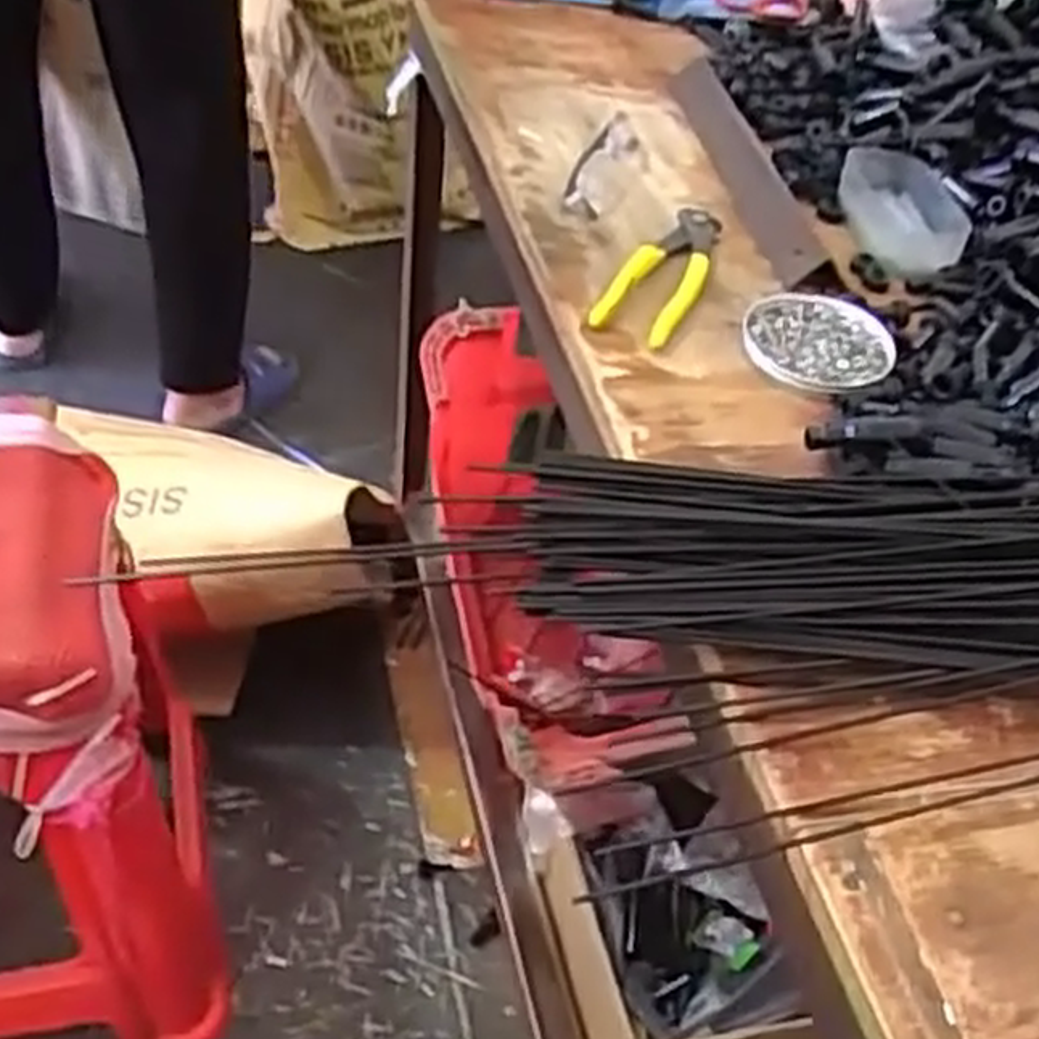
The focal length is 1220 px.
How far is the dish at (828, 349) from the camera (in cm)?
73.0
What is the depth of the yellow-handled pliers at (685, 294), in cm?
75.8
